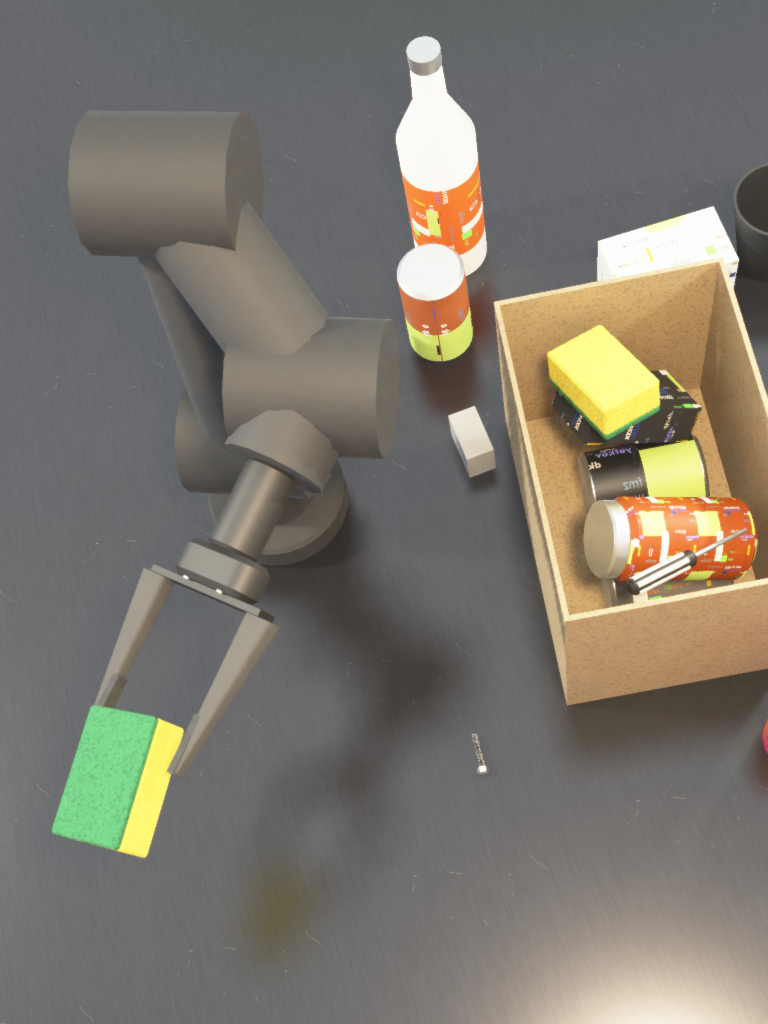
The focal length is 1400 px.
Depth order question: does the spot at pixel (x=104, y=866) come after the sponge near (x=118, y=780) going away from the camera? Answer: yes
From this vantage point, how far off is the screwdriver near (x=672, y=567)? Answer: 1.14 m
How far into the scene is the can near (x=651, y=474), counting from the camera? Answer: 1.28 m
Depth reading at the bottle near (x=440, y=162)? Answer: 1.32 m
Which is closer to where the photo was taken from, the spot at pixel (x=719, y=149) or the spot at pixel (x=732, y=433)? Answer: the spot at pixel (x=732, y=433)
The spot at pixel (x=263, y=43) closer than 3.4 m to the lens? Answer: yes
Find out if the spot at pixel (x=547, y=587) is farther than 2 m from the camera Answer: no
